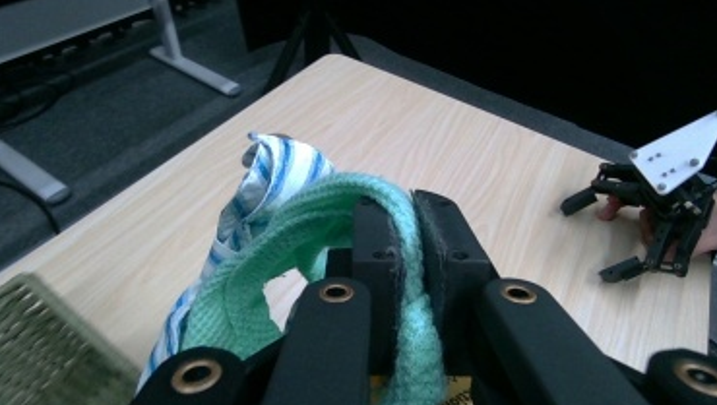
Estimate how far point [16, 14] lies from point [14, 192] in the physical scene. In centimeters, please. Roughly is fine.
approx. 59 centimeters
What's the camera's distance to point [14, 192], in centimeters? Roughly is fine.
approx. 132 centimeters
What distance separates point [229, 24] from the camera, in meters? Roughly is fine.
approx. 2.12 meters
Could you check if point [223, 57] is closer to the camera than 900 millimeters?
no
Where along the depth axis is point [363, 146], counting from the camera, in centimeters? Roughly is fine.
approx. 56 centimeters
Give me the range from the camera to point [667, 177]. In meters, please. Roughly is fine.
approx. 0.37 meters
